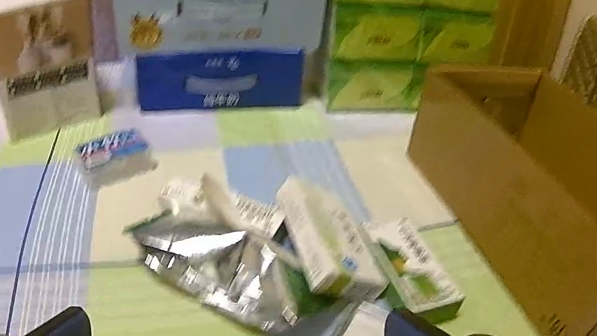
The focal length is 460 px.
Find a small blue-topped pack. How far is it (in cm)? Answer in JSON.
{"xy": [114, 156], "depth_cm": 50.1}
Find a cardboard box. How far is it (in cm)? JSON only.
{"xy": [537, 175], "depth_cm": 34.5}
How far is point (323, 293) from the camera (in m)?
0.370
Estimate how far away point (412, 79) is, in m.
0.633
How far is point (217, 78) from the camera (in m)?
0.612
